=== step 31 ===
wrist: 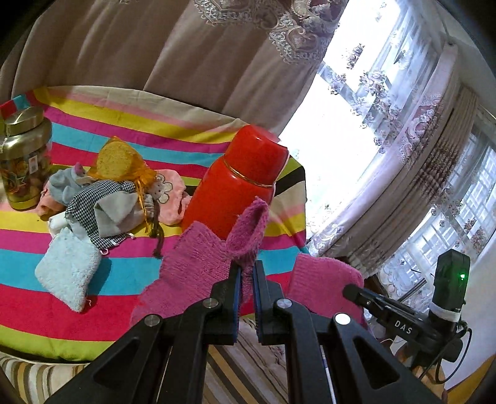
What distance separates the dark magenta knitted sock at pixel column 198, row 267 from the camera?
Estimated at 5 inches.

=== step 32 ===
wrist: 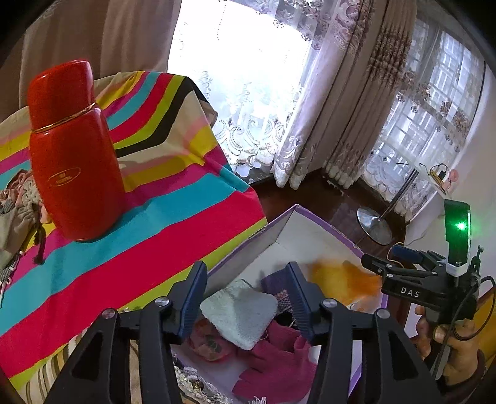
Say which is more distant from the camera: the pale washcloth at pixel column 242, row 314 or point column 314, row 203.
Point column 314, row 203 is the more distant one.

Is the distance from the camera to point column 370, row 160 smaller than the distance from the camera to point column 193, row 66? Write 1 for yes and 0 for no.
0

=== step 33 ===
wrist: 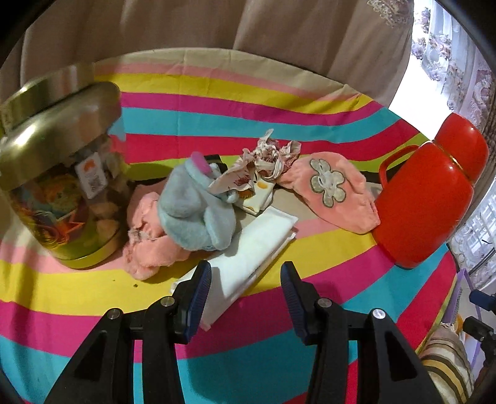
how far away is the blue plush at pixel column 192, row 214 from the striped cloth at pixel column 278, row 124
Just about 15 inches.

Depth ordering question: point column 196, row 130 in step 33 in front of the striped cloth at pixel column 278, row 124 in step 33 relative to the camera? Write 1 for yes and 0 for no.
1

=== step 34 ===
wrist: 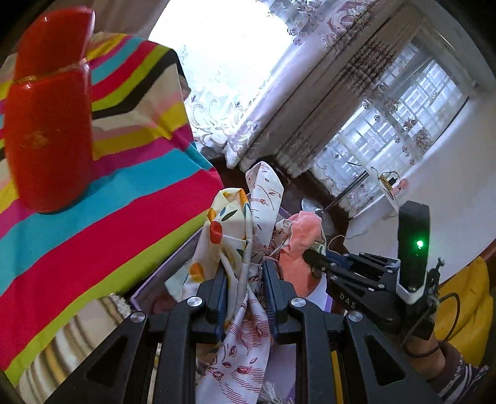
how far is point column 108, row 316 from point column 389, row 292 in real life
Looks like 10 inches.

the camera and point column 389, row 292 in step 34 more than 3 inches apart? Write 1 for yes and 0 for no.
1

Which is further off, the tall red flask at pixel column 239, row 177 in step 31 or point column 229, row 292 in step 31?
The tall red flask at pixel column 239, row 177 in step 31 is farther.

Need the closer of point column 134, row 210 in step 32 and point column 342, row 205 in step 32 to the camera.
Point column 134, row 210 in step 32, I think.

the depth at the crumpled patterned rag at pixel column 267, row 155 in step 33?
Roughly 9 inches.

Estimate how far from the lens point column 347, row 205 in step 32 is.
Depth: 59 inches.

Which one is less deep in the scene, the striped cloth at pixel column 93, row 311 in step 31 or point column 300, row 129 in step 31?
The striped cloth at pixel column 93, row 311 in step 31 is nearer.

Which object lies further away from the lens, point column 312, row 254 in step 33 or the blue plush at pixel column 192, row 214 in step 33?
Point column 312, row 254 in step 33, I'd say.

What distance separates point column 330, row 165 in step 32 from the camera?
Looks like 62 inches.

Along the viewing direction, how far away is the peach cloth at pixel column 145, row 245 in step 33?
It's 5 inches away.

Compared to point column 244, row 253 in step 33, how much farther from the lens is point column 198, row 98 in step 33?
Roughly 7 inches farther from the camera.

